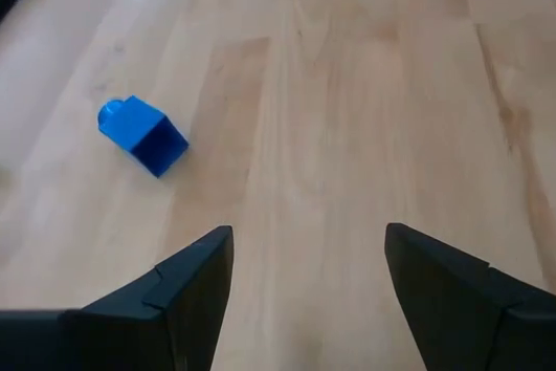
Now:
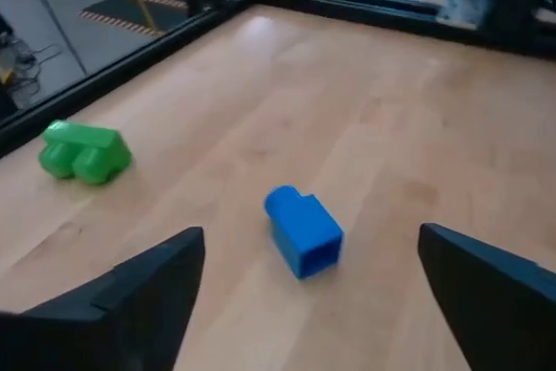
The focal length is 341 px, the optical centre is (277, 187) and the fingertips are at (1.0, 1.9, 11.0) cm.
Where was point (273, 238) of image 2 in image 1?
[126, 155]
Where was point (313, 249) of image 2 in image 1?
[142, 143]
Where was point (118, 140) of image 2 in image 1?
out of view
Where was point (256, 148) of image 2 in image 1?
[95, 85]
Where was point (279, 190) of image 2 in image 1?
[103, 107]
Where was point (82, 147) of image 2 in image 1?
out of view
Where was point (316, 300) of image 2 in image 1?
[176, 187]
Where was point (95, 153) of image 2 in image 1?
out of view
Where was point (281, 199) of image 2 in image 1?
[106, 114]
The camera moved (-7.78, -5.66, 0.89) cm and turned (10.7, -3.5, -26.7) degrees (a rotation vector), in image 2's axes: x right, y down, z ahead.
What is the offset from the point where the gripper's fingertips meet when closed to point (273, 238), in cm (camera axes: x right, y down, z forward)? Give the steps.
Match in image 1: (126, 155)
Lens distortion: small
Without the rotation = (126, 155) rotated by (-10.7, 3.5, 26.7) degrees = (167, 159)
Parallax in x = 167 − 273 = -106 px
Pixels from centre = 167 − 277 = -110 px
Depth = (focal length × move right − pixels from centre × move ahead) ÷ parallax = (341 × (-7.78) − (-110) × 0.89) ÷ (-106) = (-2652.98 − (-97.9)) ÷ (-106) = -2555.08 ÷ (-106) = 24.1 cm
Right of the camera = (x − centre x) × depth ÷ focal length = (273 − 277) × 24.1 ÷ 341 = -0.3 cm
Down from the camera = (y − centre y) × depth ÷ focal length = (238 − 187) × 24.1 ÷ 341 = 3.6 cm
From the fingertips = (right, down, depth) − fingertips = (-0.3, 3.6, 24.1) − (1.0, 1.9, 11.0) = (-1.3, 1.7, 13.1) cm
Would closing now pinch that exact spot? no
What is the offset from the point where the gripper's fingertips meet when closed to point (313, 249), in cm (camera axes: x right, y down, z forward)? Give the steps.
Match in image 1: (142, 143)
Lens distortion: small
Without the rotation = (142, 143) rotated by (-10.7, 3.5, 26.7) degrees = (186, 156)
Parallax in x = 186 − 313 = -127 px
Pixels from centre = 186 − 277 = -91 px
Depth = (focal length × move right − pixels from centre × move ahead) ÷ parallax = (341 × (-7.78) − (-91) × 0.89) ÷ (-127) = (-2652.98 − (-80.99)) ÷ (-127) = -2571.99 ÷ (-127) = 20.3 cm
Right of the camera = (x − centre x) × depth ÷ focal length = (313 − 277) × 20.3 ÷ 341 = 2.1 cm
Down from the camera = (y − centre y) × depth ÷ focal length = (249 − 187) × 20.3 ÷ 341 = 3.7 cm
From the fingertips = (right, down, depth) − fingertips = (2.1, 3.7, 20.3) − (1.0, 1.9, 11.0) = (1.1, 1.8, 9.3) cm
Would closing now pinch that exact spot? no
